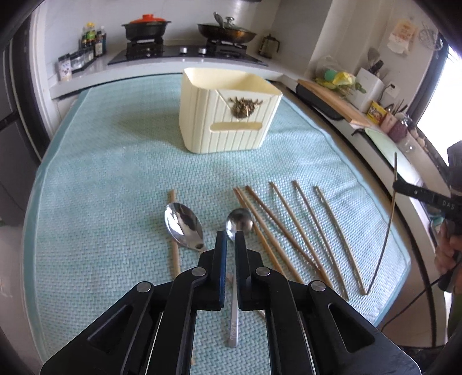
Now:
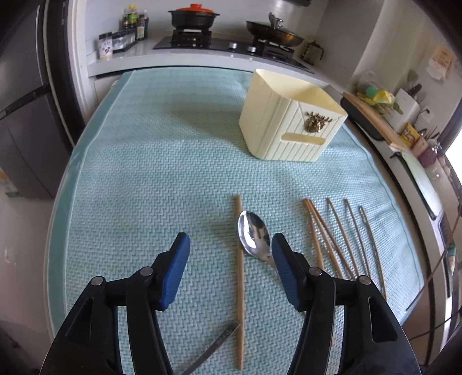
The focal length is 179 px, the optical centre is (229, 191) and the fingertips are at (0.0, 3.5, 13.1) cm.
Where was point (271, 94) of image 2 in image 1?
[191, 88]
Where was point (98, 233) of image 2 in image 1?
[57, 238]
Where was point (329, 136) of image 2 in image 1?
[266, 119]
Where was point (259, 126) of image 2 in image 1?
[188, 121]
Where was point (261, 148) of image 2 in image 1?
[194, 143]
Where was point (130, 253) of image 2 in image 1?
[80, 252]
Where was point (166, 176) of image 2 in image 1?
[109, 181]
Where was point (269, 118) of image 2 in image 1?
[193, 111]
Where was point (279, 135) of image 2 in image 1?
[208, 126]
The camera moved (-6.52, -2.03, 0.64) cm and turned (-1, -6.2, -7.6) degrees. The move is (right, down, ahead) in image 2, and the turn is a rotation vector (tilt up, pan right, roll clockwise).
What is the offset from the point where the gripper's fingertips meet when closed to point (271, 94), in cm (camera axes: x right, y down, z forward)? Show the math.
In image 1: (191, 88)
Lens distortion: too large to triangulate
Estimated depth ≈ 20.9 cm
Right of the camera ≈ 5.6 cm
Down from the camera ≈ -12.9 cm
Offset = (right, down, depth) - fingertips = (5.6, -12.9, 20.9) - (0.0, 3.5, 13.1) = (5.6, -16.4, 7.8) cm
Between the fingers? no
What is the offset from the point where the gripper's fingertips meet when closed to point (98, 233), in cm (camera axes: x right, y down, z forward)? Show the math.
In image 1: (57, 238)
Lens distortion: noticeable, but triangulation still works here
Corrected for the turn = (57, 238) rotated by (1, 6.2, 7.6) degrees = (87, 211)
Disparity in y = 211 - 233 = -22 px
Pixels from centre = 211 - 191 = 20 px
Depth = (focal length * move down - pixels from centre * move ahead) / disparity = (179 * (-2.03) - 20 * 0.64) / (-22) = (-363.37 - 12.8) / (-22) = -376.17 / (-22) = 17.1 cm
Right of the camera ≈ -16.2 cm
Down from the camera ≈ 5.3 cm
Offset = (right, down, depth) - fingertips = (-16.2, 5.3, 17.1) - (0.0, 3.5, 13.1) = (-16.2, 1.8, 4.0) cm
Between the fingers? no
